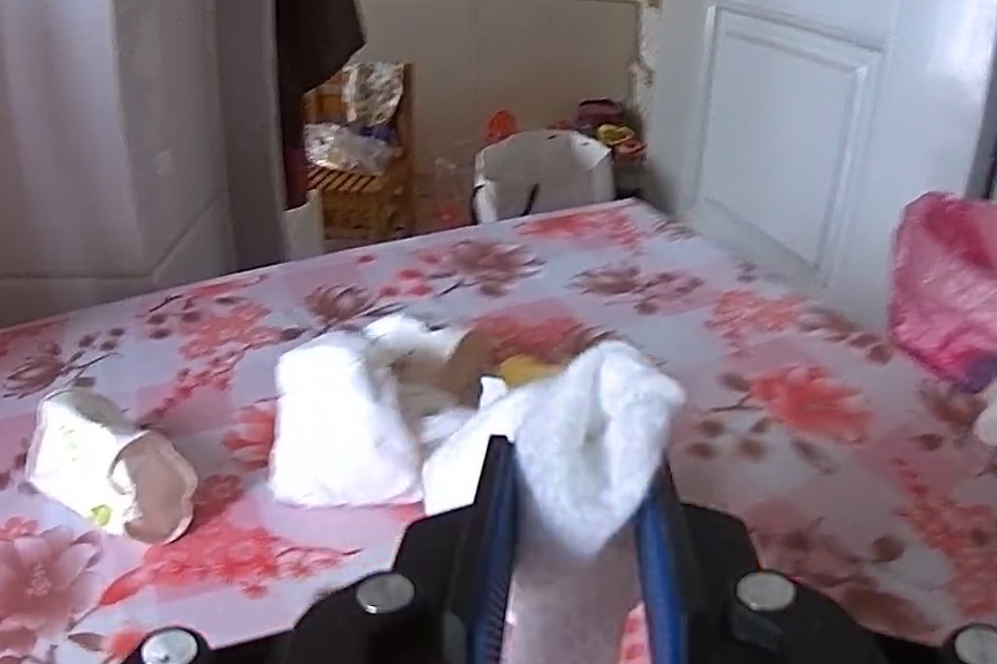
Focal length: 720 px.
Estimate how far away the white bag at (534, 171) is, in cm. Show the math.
Real size ≈ 32.7 cm
Endpoints: (476, 182), (609, 159)
Size in the image = √((609 - 476)² + (182 - 159)²) = 135 px
Distance from the camera = focal length · real size / size in the image = 720 · 32.7 / 135 = 174.4 cm
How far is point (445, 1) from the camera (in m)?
2.072
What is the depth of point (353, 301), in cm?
47.4
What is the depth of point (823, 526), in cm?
31.5
